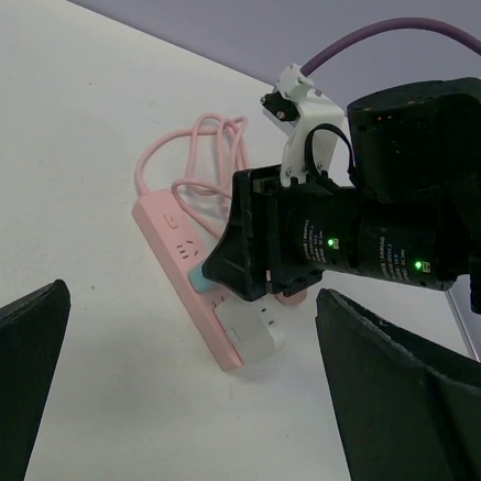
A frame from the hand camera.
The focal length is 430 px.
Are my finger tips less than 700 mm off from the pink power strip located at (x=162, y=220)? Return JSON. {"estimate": true}
